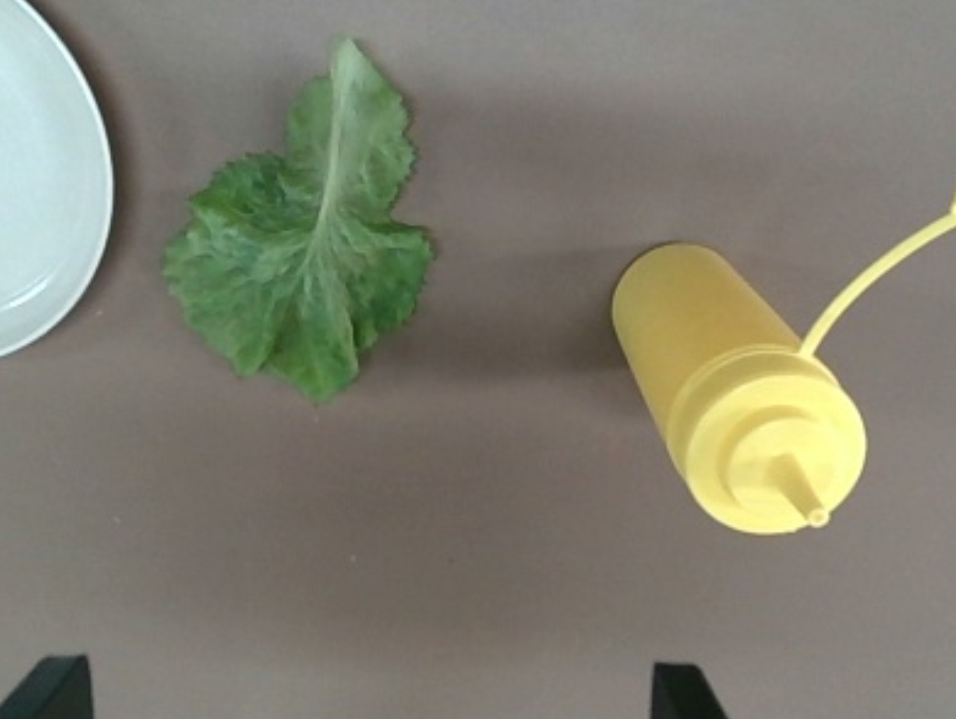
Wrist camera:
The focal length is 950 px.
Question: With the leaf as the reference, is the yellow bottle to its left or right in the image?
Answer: right

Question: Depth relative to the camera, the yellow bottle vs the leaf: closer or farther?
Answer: closer

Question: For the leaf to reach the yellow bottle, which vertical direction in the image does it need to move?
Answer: down

